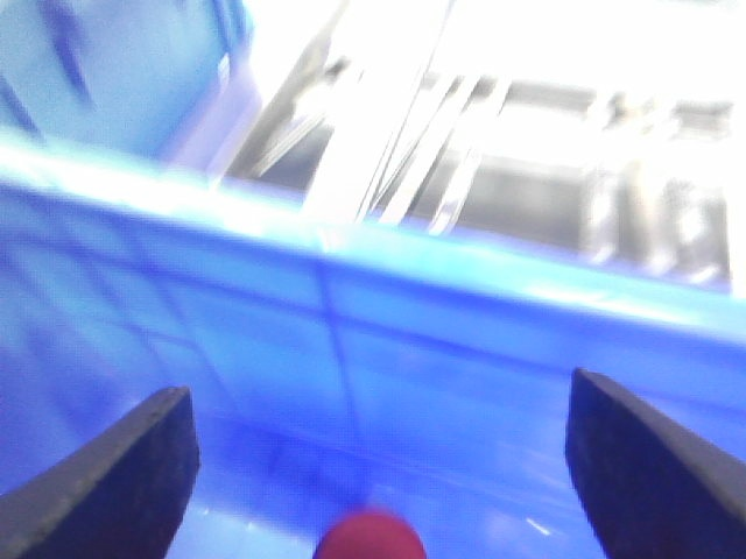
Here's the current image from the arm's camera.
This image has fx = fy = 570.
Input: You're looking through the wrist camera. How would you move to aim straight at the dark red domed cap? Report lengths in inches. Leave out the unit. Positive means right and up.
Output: (-0.1, -3.3)
